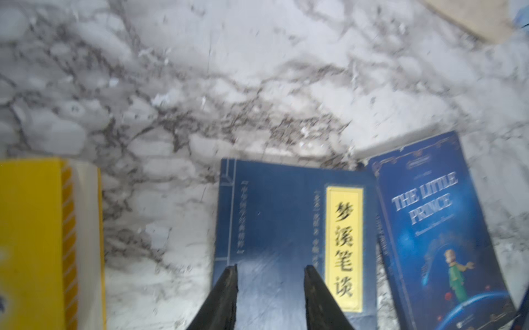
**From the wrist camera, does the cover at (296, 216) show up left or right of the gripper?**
right

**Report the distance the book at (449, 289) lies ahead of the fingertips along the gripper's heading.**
I'd say 5.7 cm.

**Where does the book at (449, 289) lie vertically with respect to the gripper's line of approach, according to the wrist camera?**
Moving 10.6 cm down aligns it.

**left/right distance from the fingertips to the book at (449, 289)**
Should be 19.2 cm to the right.

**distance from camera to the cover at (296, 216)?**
The camera is 14.2 cm from the cover at (296, 216).

